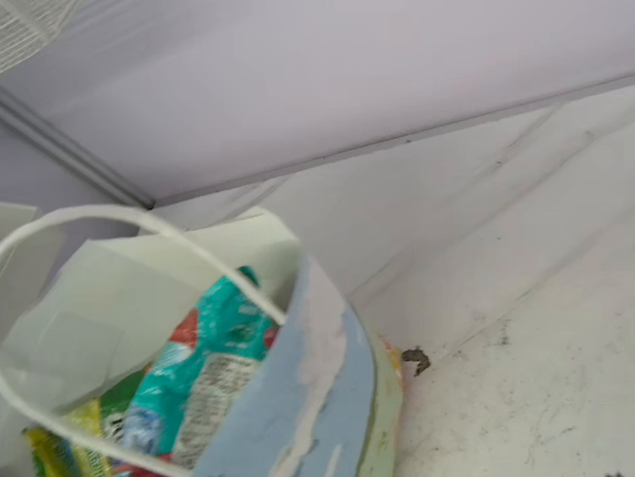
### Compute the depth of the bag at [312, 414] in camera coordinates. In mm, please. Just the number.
234

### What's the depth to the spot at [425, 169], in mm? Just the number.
545

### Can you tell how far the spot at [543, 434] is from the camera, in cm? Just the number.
33.5

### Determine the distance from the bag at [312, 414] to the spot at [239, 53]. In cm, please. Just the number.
45.4

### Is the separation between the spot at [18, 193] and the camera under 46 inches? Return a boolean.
true

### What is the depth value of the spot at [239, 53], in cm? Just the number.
57.1

